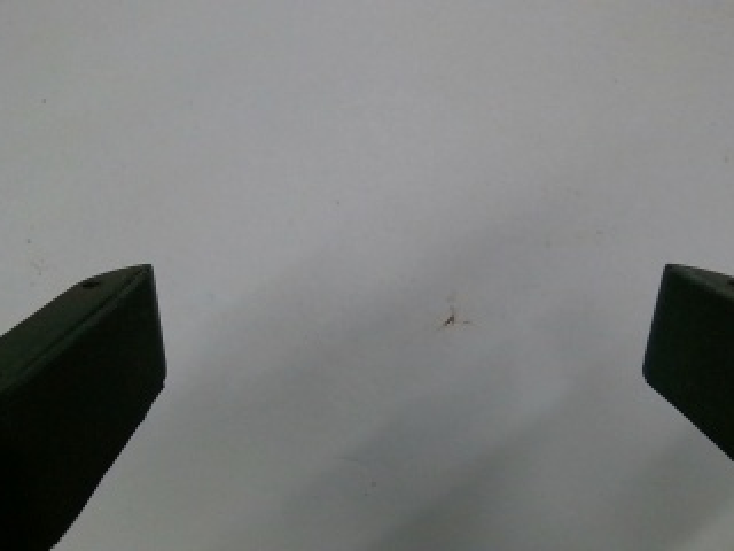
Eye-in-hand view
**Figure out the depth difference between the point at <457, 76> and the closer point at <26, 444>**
approx. 12.6cm

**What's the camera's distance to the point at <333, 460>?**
approx. 13.5cm

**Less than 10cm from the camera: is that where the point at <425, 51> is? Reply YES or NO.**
NO

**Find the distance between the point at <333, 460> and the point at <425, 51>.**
approx. 15.3cm

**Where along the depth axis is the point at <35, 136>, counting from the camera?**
approx. 20.4cm

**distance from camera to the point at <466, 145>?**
approx. 17.3cm

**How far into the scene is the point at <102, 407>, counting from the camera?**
approx. 7.7cm

